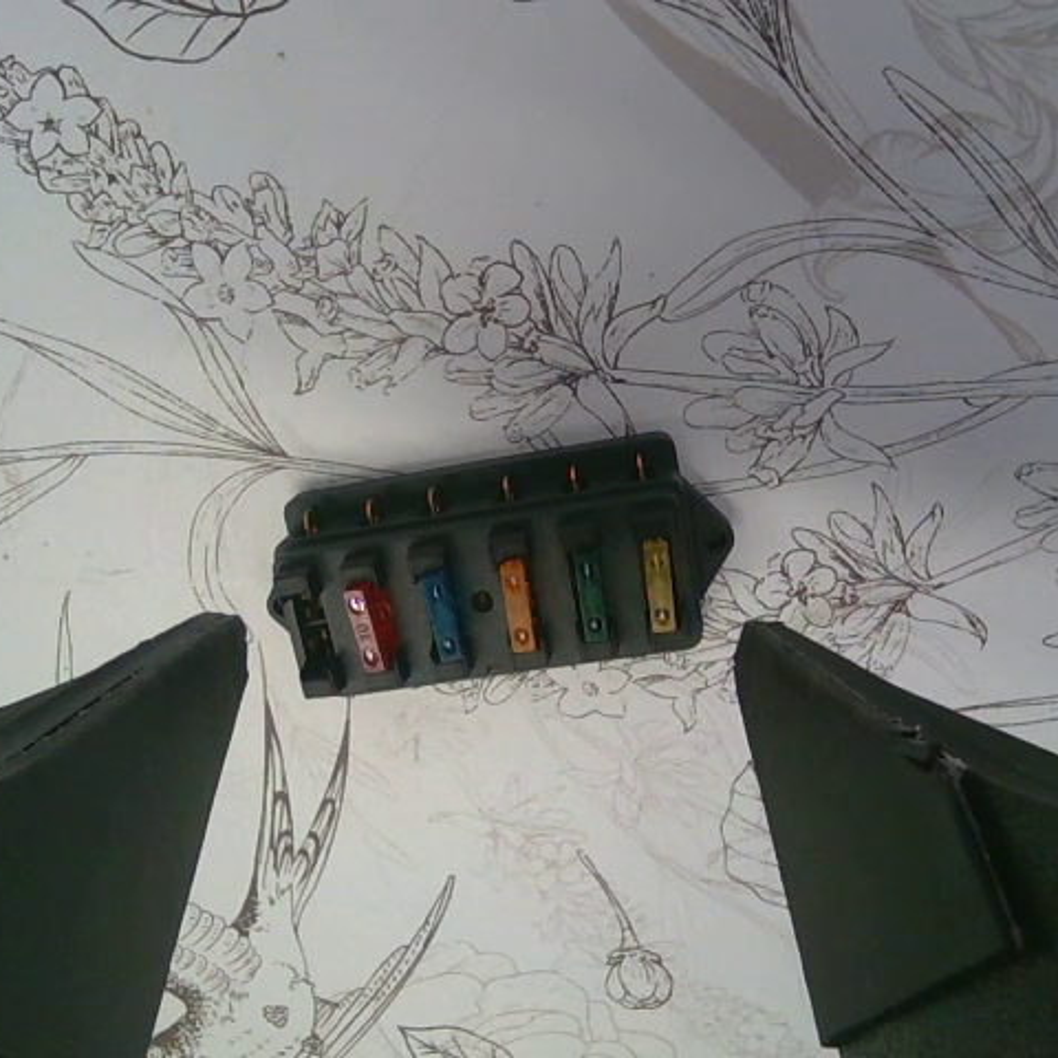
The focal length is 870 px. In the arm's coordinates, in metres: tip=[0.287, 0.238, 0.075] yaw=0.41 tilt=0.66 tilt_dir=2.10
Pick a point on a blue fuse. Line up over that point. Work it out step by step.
Blue fuse: at (444, 622)
Where the gripper would land: (492, 581)
Offset right in the image: about -0.009 m
Offset up in the image: about -0.009 m
Image right, in the arm's axes = (cos(yaw), sin(yaw)) = (cos(0.41), sin(0.41)) = (0.917, 0.399)
Image up, in the arm's axes = (-sin(yaw), cos(yaw)) = (-0.399, 0.917)
Move = offset right * image right + offset up * image up = -0.009 * (0.917, 0.399) + (-0.009) * (-0.399, 0.917) = (-0.005, -0.012) m
Goal = tip + move = (0.287, 0.238) + (-0.005, -0.012) = (0.282, 0.226) m
Length of the move = sqrt((-0.005)^2 + (-0.012)^2) = 0.013 m
Lined up already (within 0.02 m)? 0.013 < 0.02, so yes
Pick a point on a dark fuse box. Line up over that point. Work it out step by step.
Dark fuse box: at (567, 556)
Where the gripper would land: (492, 581)
Offset right in the image: about 0.016 m
Offset up in the image: about 0.005 m
Image right, in the arm's axes = (cos(yaw), sin(yaw)) = (cos(0.41), sin(0.41)) = (0.917, 0.399)
Image up, in the arm's axes = (-sin(yaw), cos(yaw)) = (-0.399, 0.917)
Move = offset right * image right + offset up * image up = 0.016 * (0.917, 0.399) + 0.005 * (-0.399, 0.917) = (0.013, 0.011) m
Goal = tip + move = (0.287, 0.238) + (0.013, 0.011) = (0.300, 0.249) m
Length of the move = sqrt(0.013^2 + 0.011^2) = 0.017 m
Lined up already (within 0.02 m)? 0.017 < 0.02, so yes
